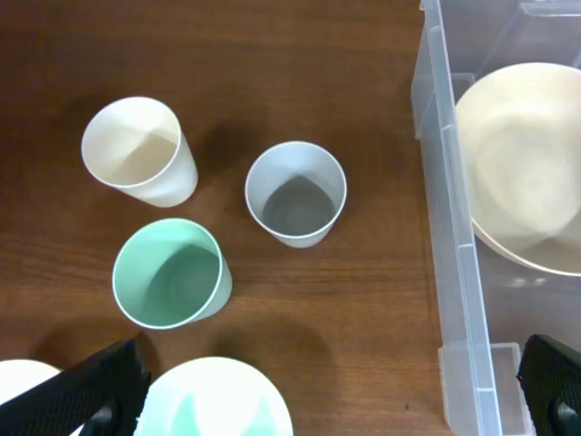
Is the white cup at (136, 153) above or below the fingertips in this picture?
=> above
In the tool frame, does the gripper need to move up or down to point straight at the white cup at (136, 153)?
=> down
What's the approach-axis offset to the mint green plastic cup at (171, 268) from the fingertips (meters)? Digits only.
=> 0.219
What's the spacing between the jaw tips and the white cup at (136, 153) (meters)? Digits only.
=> 0.330
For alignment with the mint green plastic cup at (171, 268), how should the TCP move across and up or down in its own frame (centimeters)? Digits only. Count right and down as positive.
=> (-14.6, 11.8)
